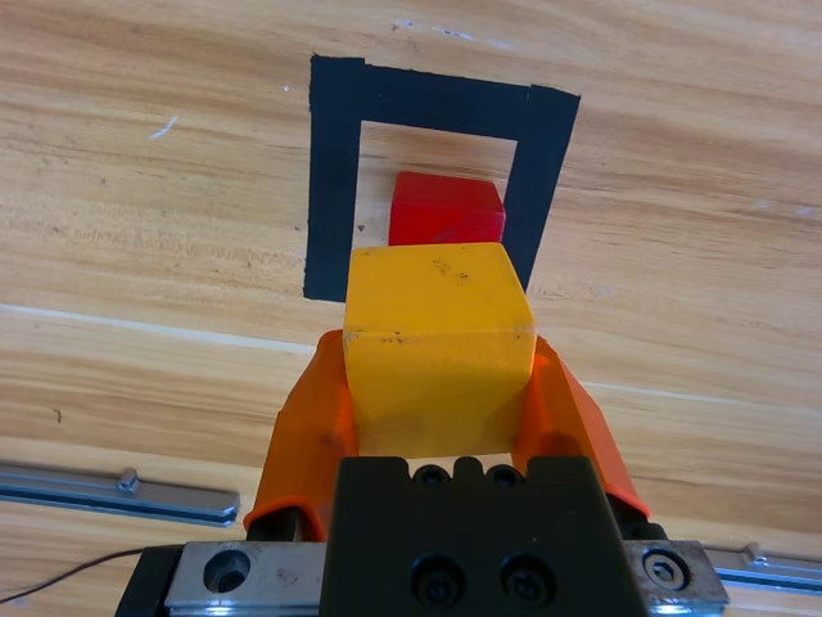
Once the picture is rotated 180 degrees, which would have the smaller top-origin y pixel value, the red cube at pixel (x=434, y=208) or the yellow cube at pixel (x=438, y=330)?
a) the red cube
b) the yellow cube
b) the yellow cube
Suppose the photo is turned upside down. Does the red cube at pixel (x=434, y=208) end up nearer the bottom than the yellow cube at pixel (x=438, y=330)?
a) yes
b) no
a) yes
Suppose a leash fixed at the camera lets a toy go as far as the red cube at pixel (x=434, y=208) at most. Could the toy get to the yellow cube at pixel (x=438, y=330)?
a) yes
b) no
a) yes
